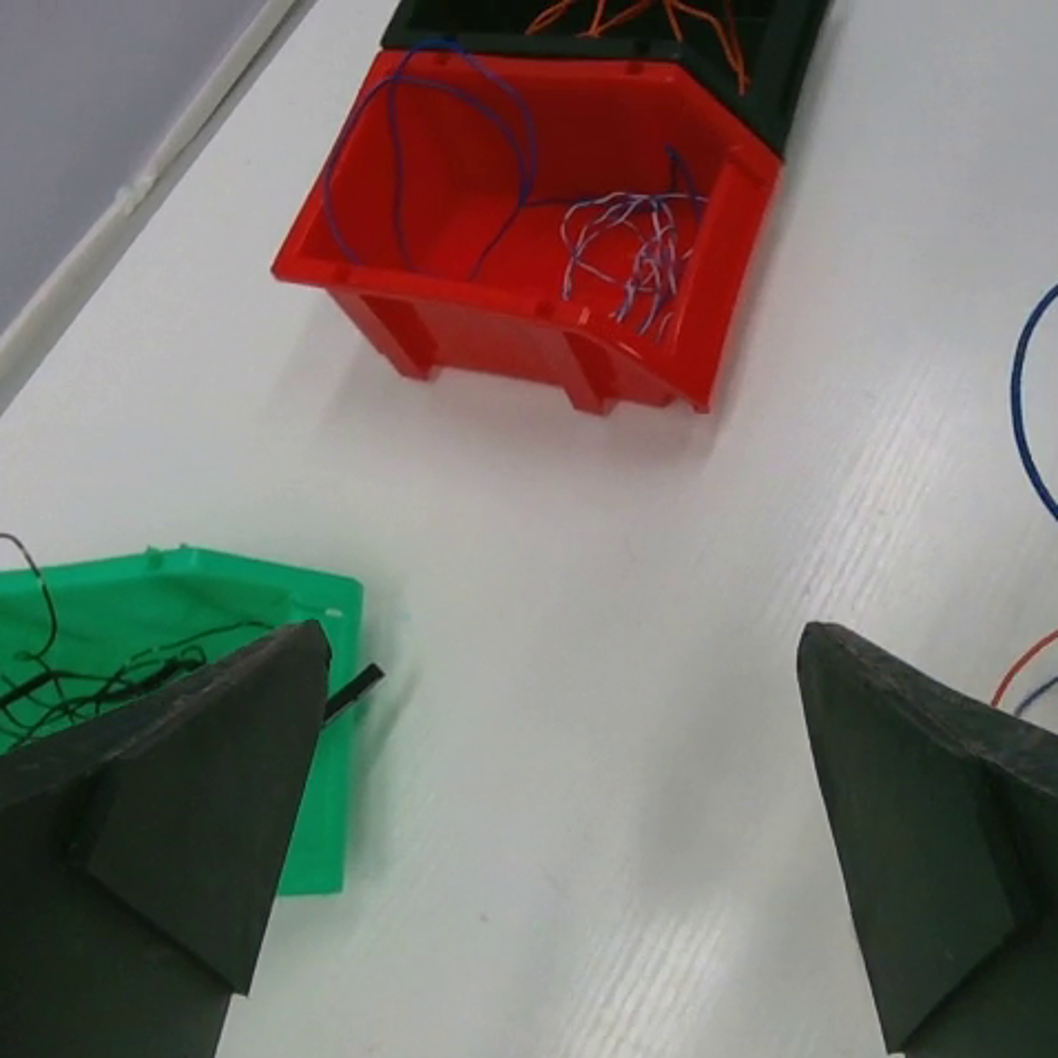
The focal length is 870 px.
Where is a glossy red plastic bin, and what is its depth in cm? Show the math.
Pixel: (612, 120)
Edge pixels: (330, 179), (750, 260)
Span in pixels = √((750 − 330)² + (260 − 179)²) = 428 px
Actual span ≈ 17.8 cm
Distance = focal length × actual span ÷ span in pixels = 870 × 17.8 ÷ 428 = 36.2 cm
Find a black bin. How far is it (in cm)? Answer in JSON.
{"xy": [778, 32], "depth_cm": 37.6}
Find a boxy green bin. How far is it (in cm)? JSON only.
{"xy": [125, 607], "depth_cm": 35.1}
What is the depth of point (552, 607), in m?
0.356
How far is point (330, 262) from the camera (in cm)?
34.0
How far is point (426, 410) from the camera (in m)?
0.403
